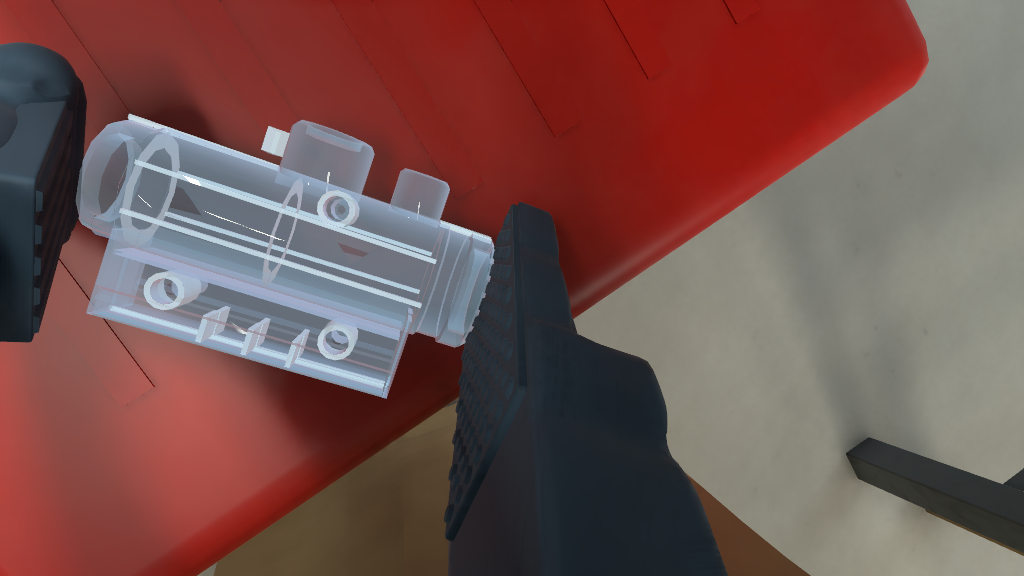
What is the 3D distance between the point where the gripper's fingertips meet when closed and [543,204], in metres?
0.025

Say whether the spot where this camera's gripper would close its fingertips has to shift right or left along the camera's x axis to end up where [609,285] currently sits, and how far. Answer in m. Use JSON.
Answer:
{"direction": "right", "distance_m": 0.032}

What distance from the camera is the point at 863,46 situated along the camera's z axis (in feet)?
0.576

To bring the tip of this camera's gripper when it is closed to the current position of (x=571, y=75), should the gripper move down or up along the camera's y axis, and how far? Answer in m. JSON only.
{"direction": "up", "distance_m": 0.048}

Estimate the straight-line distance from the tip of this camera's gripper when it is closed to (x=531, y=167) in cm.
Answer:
2.9

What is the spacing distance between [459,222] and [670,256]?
0.528 m

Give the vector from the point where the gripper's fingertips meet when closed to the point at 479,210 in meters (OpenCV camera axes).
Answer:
(-0.002, -0.013, 0.010)

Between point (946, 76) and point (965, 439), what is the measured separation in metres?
0.425

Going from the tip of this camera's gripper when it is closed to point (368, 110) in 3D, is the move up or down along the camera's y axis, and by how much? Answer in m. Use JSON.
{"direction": "up", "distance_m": 0.036}

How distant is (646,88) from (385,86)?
0.067 m

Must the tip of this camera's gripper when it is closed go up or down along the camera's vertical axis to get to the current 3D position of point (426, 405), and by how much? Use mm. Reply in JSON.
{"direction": "down", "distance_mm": 36}

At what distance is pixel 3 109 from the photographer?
9.1cm

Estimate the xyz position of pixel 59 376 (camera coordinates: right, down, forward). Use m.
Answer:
(-0.100, 0.020, 0.137)

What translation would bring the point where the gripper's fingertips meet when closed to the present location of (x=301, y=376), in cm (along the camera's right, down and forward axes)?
(-4.4, 2.8, 0.3)

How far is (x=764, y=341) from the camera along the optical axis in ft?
2.218

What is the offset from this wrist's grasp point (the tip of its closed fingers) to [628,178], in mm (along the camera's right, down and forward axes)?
(37, -22, 18)

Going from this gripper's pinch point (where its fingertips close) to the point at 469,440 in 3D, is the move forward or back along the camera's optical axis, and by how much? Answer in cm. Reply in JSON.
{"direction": "back", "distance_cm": 4.9}

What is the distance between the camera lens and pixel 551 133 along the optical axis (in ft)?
0.518

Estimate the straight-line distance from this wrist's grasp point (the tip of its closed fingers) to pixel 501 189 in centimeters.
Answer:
2.2

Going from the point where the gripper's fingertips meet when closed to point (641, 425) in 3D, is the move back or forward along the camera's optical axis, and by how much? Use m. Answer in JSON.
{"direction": "back", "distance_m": 0.065}
